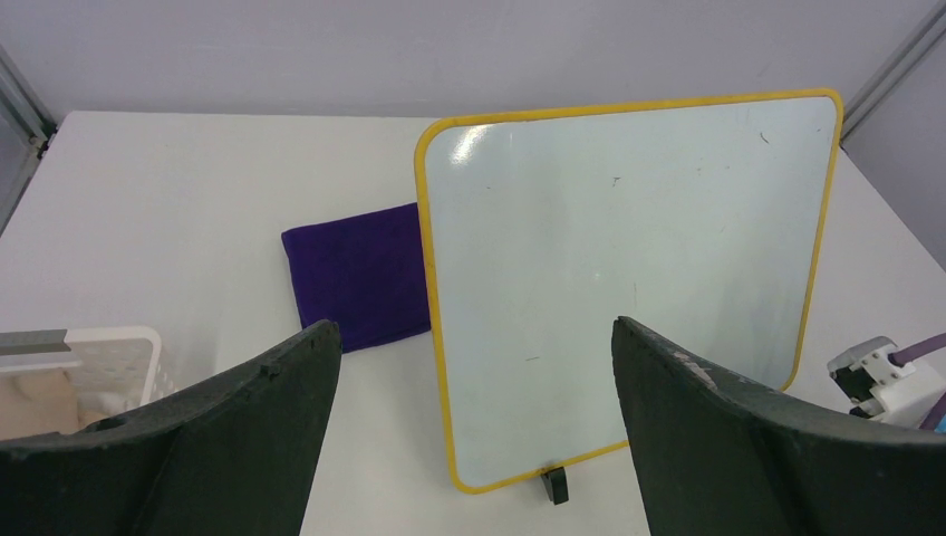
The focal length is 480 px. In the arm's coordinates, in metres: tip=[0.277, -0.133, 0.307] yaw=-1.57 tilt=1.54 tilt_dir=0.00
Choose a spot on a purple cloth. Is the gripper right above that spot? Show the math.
Purple cloth: pixel (356, 256)
Where the gripper would land: (426, 519)
Offset right in the picture ~ -0.089 m
Offset up in the picture ~ 0.246 m
Picture right, in the arm's axes = (cos(yaw), sin(yaw)) = (cos(-1.57), sin(-1.57)) = (0.001, -1.000)
Picture up, in the arm's axes = (-sin(yaw), cos(yaw)) = (1.000, 0.001)
Move = offset right * picture right + offset up * picture up = -0.089 * (0.001, -1.000) + 0.246 * (1.000, 0.001) = (0.246, 0.089) m
New position = tip + move = (0.277, -0.133) + (0.246, 0.089) = (0.523, -0.044) m
Distance to move = sqrt(0.246**2 + 0.089**2) = 0.262 m
Lined up (within 0.02 m)? 0.262 >= 0.02, so no
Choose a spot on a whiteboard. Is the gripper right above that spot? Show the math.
Whiteboard: pixel (635, 211)
Where the gripper would land: (426, 519)
Offset right in the picture ~ 0.129 m
Offset up in the picture ~ 0.166 m
Picture right, in the arm's axes = (cos(yaw), sin(yaw)) = (cos(-1.57), sin(-1.57)) = (0.001, -1.000)
Picture up, in the arm's axes = (-sin(yaw), cos(yaw)) = (1.000, 0.001)
Move = offset right * picture right + offset up * picture up = 0.129 * (0.001, -1.000) + 0.166 * (1.000, 0.001) = (0.166, -0.129) m
New position = tip + move = (0.277, -0.133) + (0.166, -0.129) = (0.443, -0.262) m
Distance to move = sqrt(0.166**2 + (-0.129)**2) = 0.210 m
Lined up (within 0.02 m)? 0.210 >= 0.02, so no
